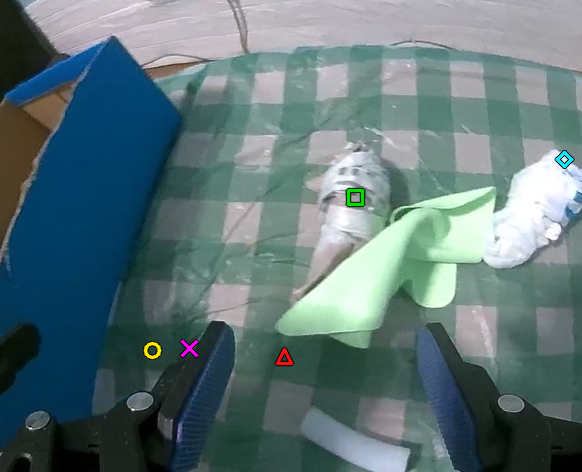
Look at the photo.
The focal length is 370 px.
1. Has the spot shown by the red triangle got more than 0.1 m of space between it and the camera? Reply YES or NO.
YES
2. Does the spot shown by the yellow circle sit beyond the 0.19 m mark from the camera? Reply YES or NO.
YES
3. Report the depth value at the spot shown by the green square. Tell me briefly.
Estimated at 0.22 m.
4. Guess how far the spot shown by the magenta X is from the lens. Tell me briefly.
Approximately 0.25 m.
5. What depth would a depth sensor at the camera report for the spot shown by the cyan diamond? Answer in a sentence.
It's roughly 0.20 m from the lens.
